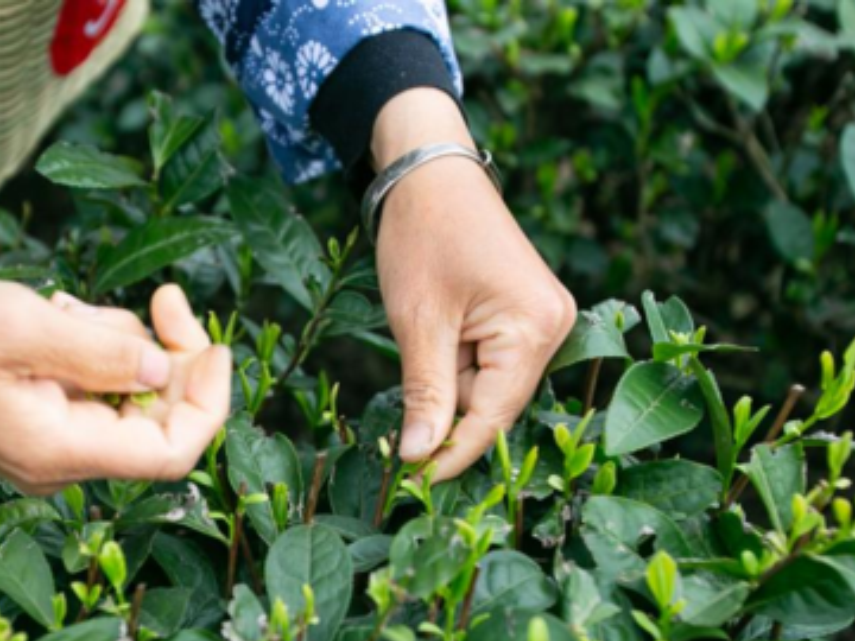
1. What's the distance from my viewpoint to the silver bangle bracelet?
Roughly 33.2 inches
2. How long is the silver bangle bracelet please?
Roughly 2.5 inches
